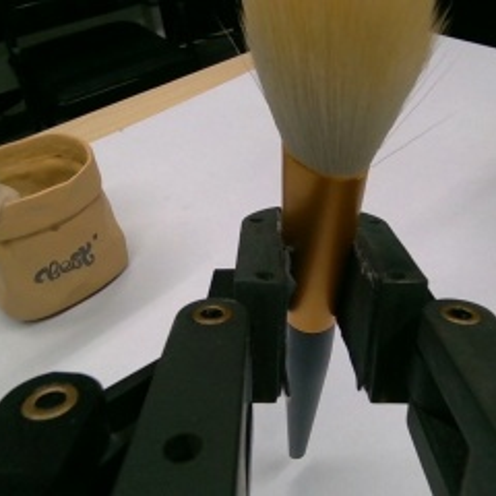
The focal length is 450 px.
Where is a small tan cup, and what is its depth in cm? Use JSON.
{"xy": [48, 253], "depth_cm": 23.3}
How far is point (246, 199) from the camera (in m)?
0.330
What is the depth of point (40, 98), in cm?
106.3
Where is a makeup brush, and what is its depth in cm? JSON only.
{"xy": [339, 50], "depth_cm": 6.4}
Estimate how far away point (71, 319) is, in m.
0.257
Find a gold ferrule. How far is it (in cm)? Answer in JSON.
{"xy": [321, 199], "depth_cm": 8.4}
